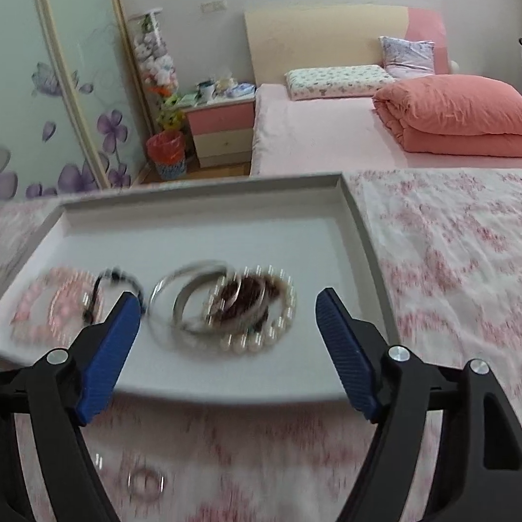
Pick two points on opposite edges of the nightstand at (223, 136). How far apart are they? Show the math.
Real size ≈ 46.4 cm
Edges: (218, 96), (227, 164)
Size in pixels = √((227 − 218)² + (164 − 96)²) = 69 px
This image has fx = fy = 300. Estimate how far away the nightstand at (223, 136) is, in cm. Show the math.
Distance = focal length × real size ÷ size in pixels = 300 × 46.4 ÷ 69 = 201.7 cm
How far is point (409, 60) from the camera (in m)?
1.557
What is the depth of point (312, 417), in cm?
13.5
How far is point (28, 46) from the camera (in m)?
1.026
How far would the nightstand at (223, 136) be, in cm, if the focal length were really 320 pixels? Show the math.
Distance = focal length × real size ÷ size in pixels = 320 × 46.4 ÷ 69 = 215.2 cm
